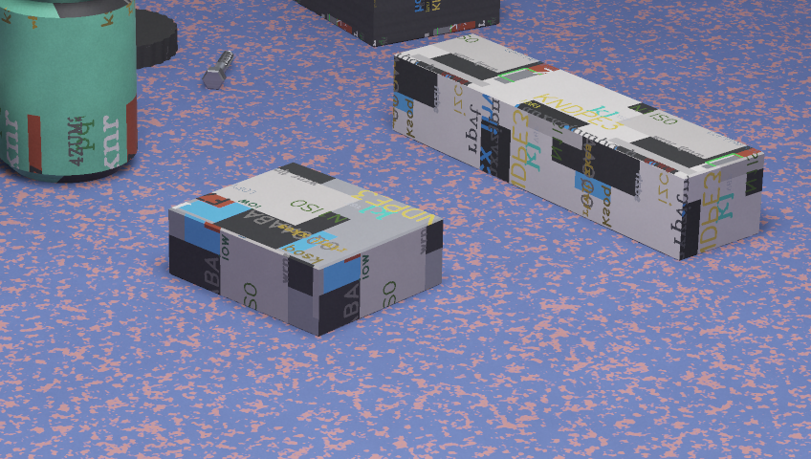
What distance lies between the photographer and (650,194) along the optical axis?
1.201 m

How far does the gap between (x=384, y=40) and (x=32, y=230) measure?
27.3cm

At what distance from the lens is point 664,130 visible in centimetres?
123.0

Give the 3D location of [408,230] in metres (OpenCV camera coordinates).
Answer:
(0.001, 0.001, 1.148)

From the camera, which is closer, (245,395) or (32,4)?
(245,395)

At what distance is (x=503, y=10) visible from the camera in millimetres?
1480

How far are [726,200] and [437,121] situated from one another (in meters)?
0.153

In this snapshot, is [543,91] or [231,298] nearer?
[231,298]

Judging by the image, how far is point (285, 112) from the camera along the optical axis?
1.344 m

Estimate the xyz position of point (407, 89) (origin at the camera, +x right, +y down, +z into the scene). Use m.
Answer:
(0.001, -0.062, 1.309)

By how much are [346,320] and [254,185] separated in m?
0.083

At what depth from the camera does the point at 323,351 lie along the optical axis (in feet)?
3.656

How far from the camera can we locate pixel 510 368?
110.4 cm

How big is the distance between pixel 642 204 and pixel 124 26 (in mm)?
230

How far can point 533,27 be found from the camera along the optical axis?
145.9 centimetres

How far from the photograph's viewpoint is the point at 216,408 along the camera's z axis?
106.9 cm

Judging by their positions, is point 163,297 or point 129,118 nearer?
point 163,297

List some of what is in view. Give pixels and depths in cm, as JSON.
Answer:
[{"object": "box", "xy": [305, 248], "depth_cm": 113.1}]
